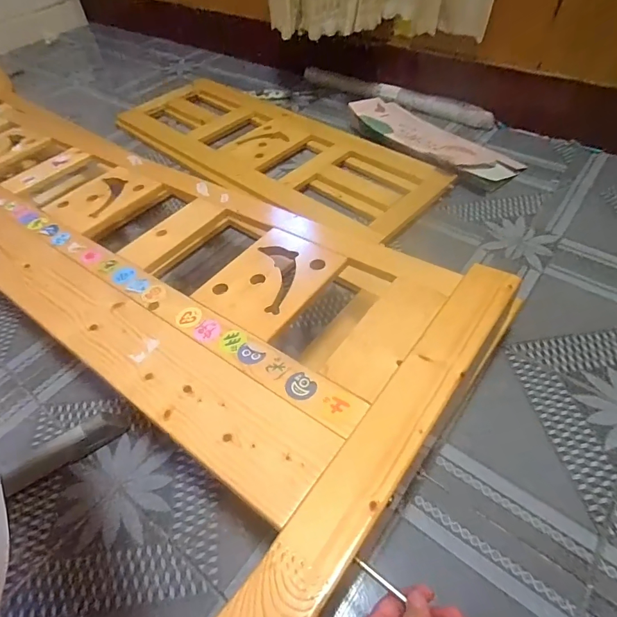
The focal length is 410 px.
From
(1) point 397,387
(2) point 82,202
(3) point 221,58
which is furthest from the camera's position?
(3) point 221,58

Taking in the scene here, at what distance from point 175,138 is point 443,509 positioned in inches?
47.58

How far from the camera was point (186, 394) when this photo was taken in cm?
50.9

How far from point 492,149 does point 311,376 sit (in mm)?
961

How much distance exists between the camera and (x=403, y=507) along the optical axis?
59.0cm

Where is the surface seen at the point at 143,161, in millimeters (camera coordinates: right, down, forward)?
(-378, -336, 927)

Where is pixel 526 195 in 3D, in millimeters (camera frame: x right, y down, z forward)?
(539, -279, 1033)

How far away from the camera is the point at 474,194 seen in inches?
40.46

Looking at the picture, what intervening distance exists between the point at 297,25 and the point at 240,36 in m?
0.531

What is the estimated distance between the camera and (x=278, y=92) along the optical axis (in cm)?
142.0

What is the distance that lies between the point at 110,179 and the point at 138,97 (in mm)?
854

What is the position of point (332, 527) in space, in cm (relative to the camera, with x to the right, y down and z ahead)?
(2.3, 21.5, 39.2)

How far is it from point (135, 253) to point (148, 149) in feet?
2.354

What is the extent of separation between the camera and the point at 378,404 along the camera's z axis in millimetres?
479

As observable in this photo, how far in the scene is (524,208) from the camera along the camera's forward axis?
1.011 metres

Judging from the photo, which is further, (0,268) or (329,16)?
(329,16)

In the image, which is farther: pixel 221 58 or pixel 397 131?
pixel 221 58

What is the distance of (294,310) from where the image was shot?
1.960 feet

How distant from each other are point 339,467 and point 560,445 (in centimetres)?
42.6

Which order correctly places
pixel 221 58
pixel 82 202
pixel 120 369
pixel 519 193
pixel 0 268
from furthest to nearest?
pixel 221 58, pixel 519 193, pixel 82 202, pixel 0 268, pixel 120 369

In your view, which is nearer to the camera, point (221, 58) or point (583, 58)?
point (583, 58)

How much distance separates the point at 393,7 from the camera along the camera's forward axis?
46.72 inches

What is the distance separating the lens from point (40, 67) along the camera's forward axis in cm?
158.0
